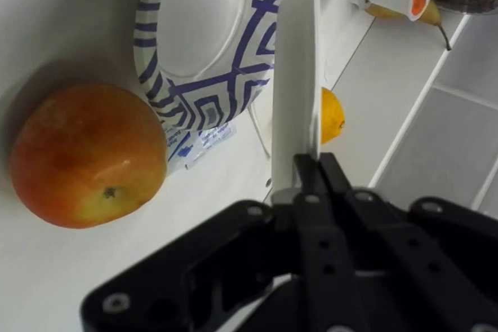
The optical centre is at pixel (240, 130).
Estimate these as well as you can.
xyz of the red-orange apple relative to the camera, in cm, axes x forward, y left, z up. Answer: (19.6, 7.2, -1.2)
